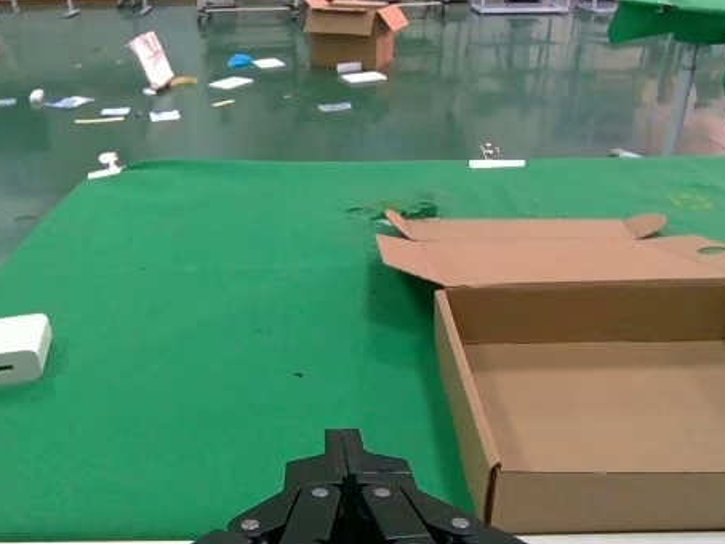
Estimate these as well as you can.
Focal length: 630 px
How much distance separates the camera from the white adapter near (10, 351) in metres?
=> 0.47 m
How much distance separates the camera from the box near (348, 31) in metres?
=> 3.91 m
0.58 m of clearance, enough for the box near (348, 31)? (Y/N)
=> Y
How far does the white adapter near (10, 351) sit from the box near (348, 31) in metres?
=> 3.70 m
How far does the box near (348, 31) extend at its longest in metres?
=> 0.56 m
